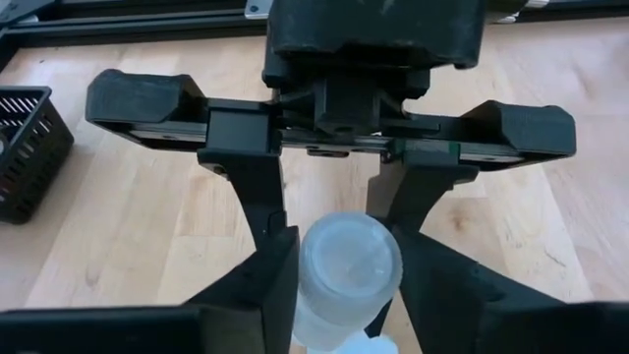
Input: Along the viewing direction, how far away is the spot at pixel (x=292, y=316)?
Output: 8.9 cm
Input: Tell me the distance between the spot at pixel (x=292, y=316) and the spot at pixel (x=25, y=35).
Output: 46.8 cm
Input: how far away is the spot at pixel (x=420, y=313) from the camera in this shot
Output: 8.4 cm
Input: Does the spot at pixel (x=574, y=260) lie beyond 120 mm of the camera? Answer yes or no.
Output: yes
